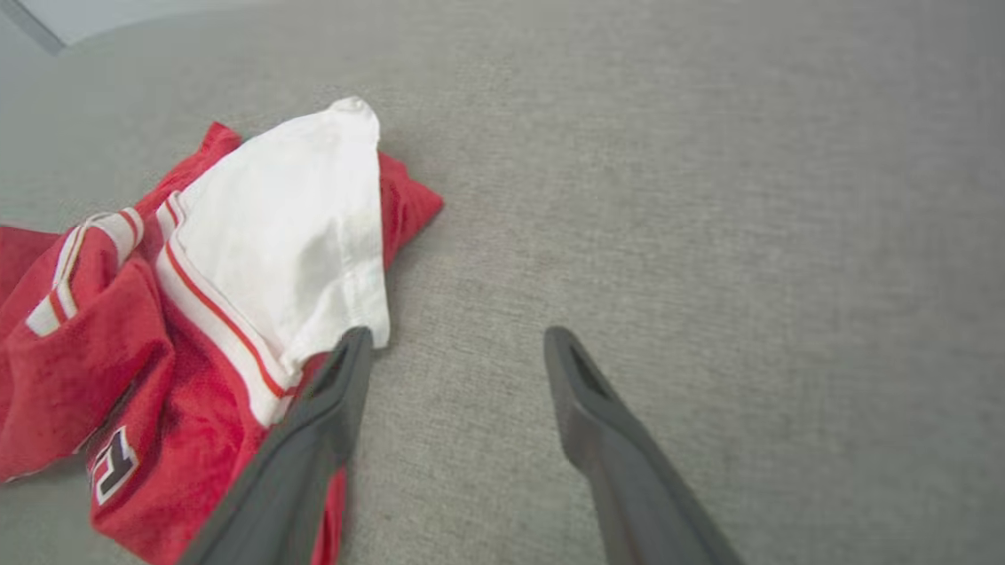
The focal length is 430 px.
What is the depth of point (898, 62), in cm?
18.7
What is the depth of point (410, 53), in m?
0.271
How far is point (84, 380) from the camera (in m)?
0.169
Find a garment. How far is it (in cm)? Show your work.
Location: (165, 313)
Edge pixels: (4, 480), (365, 103)
Span in pixels = √((365 - 4)² + (480 - 103)²) = 522 px
True span ≈ 24.3 cm
Depth = focal length · true span / span in pixels = 430 · 24.3 / 522 = 20.0 cm
